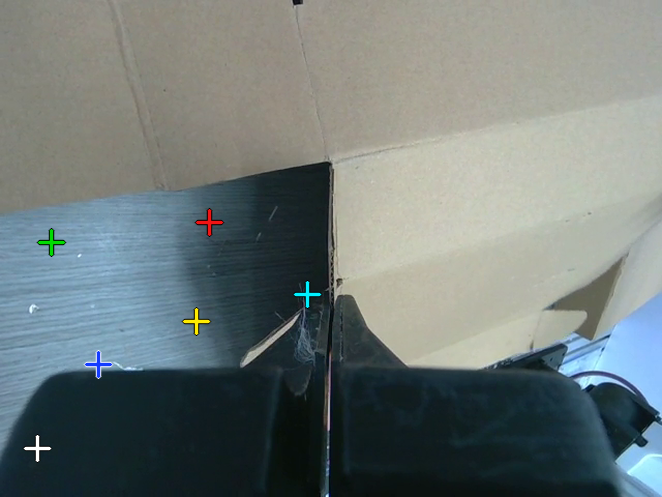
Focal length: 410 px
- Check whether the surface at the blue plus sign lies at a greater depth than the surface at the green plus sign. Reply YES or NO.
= YES
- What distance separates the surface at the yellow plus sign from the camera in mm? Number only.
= 254
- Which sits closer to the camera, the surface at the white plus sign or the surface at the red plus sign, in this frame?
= surface at the white plus sign
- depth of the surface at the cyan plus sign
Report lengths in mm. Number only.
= 298
